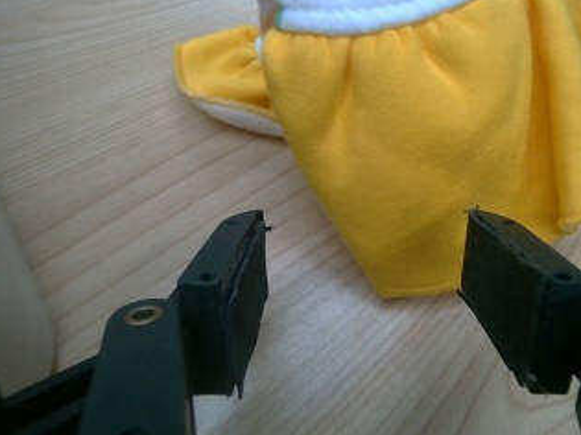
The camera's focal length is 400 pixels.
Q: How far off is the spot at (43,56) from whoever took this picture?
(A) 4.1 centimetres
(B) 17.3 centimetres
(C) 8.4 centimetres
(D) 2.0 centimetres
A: (B)
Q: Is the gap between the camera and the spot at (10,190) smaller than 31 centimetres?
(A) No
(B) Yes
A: (B)
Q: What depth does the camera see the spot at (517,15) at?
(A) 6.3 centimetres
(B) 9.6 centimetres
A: (B)
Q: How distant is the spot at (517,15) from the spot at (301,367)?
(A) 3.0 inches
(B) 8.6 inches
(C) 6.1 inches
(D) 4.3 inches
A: (D)
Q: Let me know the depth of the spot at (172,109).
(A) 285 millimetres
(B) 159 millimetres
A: (B)
